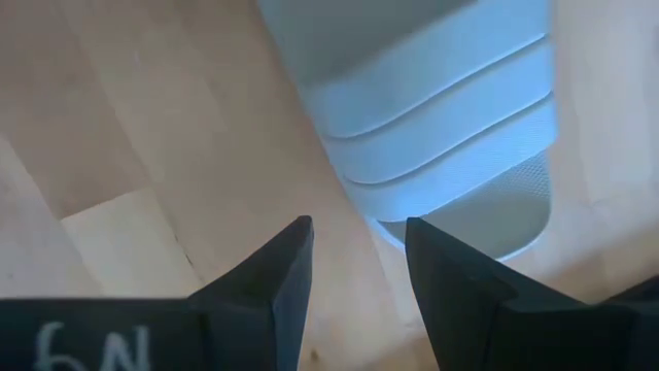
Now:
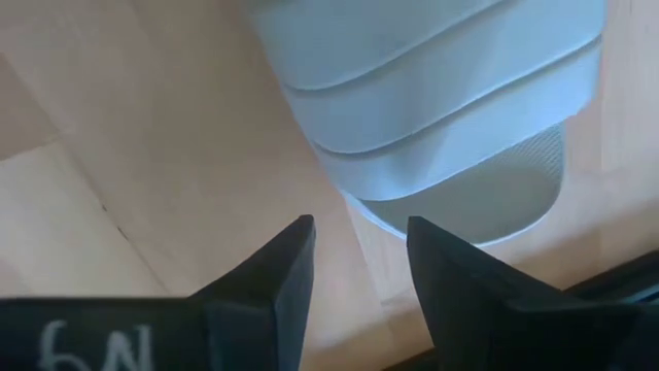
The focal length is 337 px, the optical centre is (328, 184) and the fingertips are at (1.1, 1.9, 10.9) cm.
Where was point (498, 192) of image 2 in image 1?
[498, 216]
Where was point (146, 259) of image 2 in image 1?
[206, 281]
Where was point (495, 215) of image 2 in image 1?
[497, 235]
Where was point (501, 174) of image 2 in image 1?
[496, 202]
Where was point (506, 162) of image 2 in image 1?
[497, 189]
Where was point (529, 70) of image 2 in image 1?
[505, 116]
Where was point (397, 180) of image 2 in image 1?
[409, 203]
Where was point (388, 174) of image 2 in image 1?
[402, 198]
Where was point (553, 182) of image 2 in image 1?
[543, 207]
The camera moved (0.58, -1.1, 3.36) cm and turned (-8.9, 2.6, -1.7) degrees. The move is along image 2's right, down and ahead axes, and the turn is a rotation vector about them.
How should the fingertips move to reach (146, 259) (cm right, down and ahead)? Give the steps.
Same point in image 1: (206, 281)
Lens distortion: small
Corrected for the turn = (206, 281) rotated by (8.9, -2.6, 1.7) degrees = (190, 224)
Disparity in x = 190 - 146 = 44 px
Pixels from centre = 190 - 328 = -138 px
Depth = (focal length * move right - pixels from centre * move ahead) / disparity = (337 * 0.58 - (-138) * 3.36) / 44 = (195.46 - (-463.68)) / 44 = 659.14 / 44 = 15.0 cm
Right of the camera = (x - centre x) * depth / focal length = (146 - 328) * 15.0 / 337 = -8.1 cm
Down from the camera = (y - centre y) * depth / focal length = (259 - 184) * 15.0 / 337 = 3.3 cm
From the fingertips = (right, down, depth) - fingertips = (-8.1, 3.3, 15.0) - (1.1, 1.9, 10.9) = (-9.2, 1.4, 4.1) cm
Between the fingers? no
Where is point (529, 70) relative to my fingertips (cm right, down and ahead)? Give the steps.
Same point in image 1: (505, 116)
Lens distortion: small
Corrected for the turn = (505, 116) rotated by (8.9, -2.6, 1.7) degrees = (496, 67)
Disparity in x = 496 - 529 = -33 px
Pixels from centre = 496 - 328 = 168 px
Depth = (focal length * move right - pixels from centre * move ahead) / disparity = (337 * 0.58 - 168 * 3.36) / (-33) = (195.46 - 564.48) / (-33) = -369.02 / (-33) = 11.2 cm
Right of the camera = (x - centre x) * depth / focal length = (529 - 328) * 11.2 / 337 = 6.7 cm
Down from the camera = (y - centre y) * depth / focal length = (70 - 184) * 11.2 / 337 = -3.8 cm
From the fingertips = (right, down, depth) - fingertips = (6.7, -3.8, 11.2) - (1.1, 1.9, 10.9) = (5.6, -5.7, 0.3) cm
Between the fingers? no
